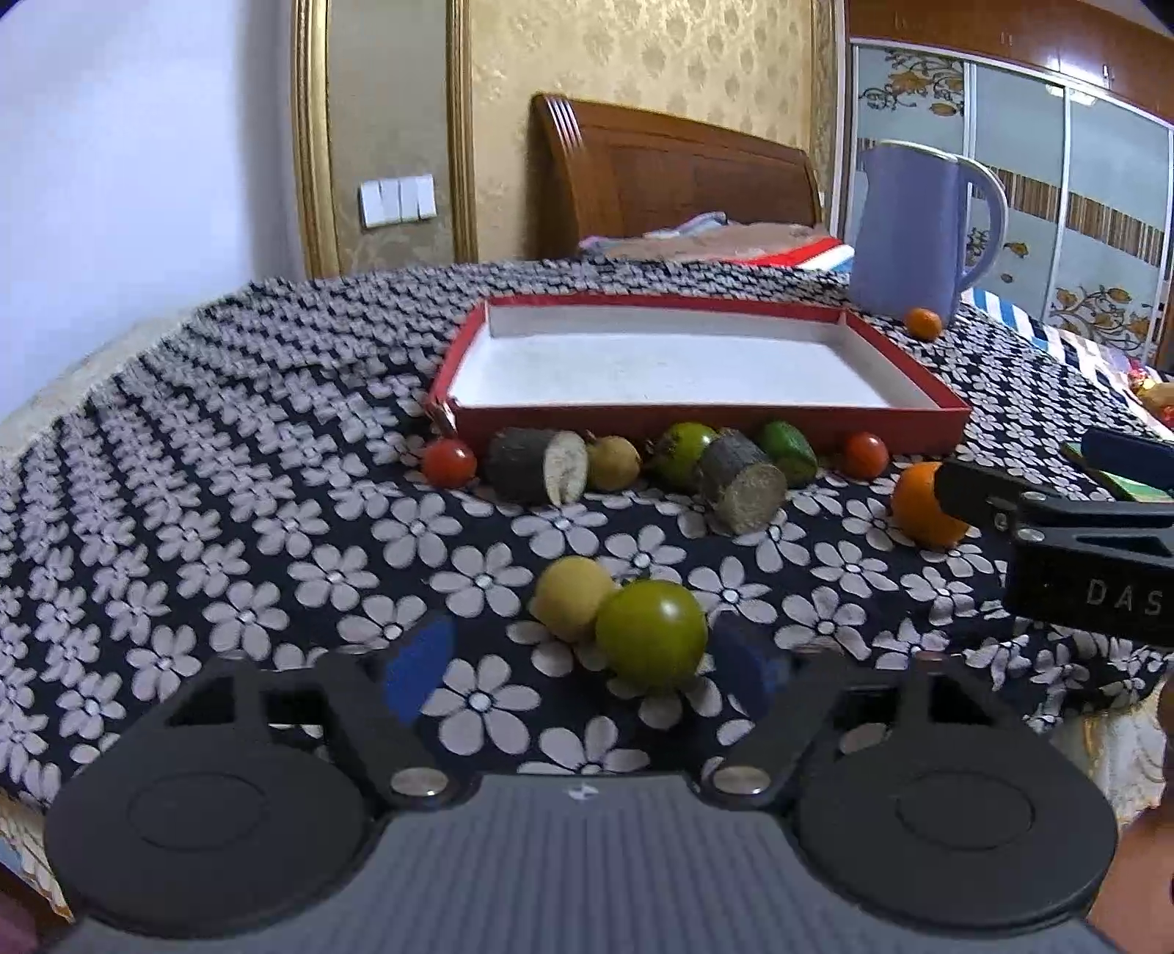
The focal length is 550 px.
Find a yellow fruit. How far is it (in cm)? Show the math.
Location: (573, 596)
Edges: (548, 630), (591, 560)
Apparent span = √((591 - 548)² + (630 - 560)²) = 82 px
True span ≈ 2.8 cm
Depth = focal length × true span / apparent span = 550 × 2.8 / 82 = 18.8 cm
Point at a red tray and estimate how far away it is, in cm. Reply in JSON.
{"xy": [636, 423], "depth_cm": 26.9}
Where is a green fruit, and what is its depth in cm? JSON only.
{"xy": [650, 632], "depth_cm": 15.4}
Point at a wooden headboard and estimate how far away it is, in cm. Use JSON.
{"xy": [672, 187], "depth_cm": 151.0}
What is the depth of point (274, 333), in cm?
50.0
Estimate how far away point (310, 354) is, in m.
0.434
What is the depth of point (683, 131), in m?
1.516
